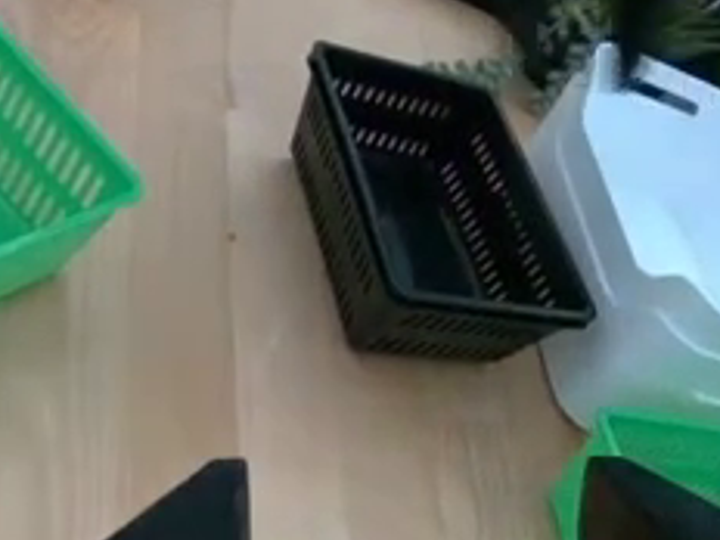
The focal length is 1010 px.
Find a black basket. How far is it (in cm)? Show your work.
Location: (442, 231)
Edges: (382, 59), (483, 359)
Span in pixels = sqrt((483 - 382)**2 + (359 - 59)**2) = 317 px
Physical span ~ 15.5 cm
Depth = focal length * physical span / span in pixels = 1010 * 15.5 / 317 = 49.4 cm
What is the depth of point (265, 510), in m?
0.372
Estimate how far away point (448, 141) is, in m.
0.529
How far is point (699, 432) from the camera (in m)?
0.440
